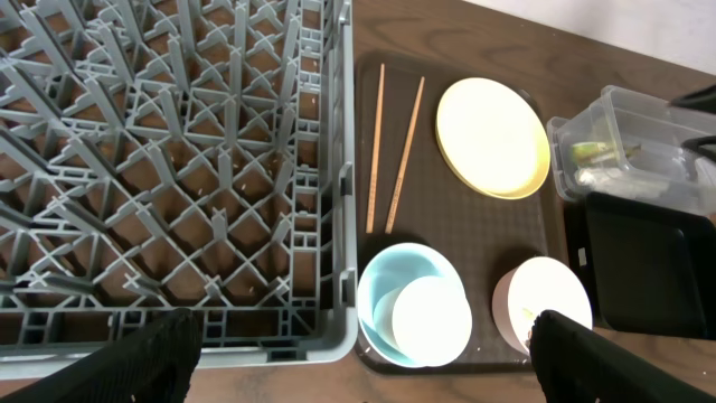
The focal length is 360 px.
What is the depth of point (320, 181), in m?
0.40
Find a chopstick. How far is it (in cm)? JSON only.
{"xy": [416, 108], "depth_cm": 49.6}
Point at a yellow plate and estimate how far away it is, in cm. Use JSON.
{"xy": [493, 143], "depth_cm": 51.7}
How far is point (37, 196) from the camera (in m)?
0.32
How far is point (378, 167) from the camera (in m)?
0.45
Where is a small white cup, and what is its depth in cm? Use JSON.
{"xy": [421, 314], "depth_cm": 31.7}
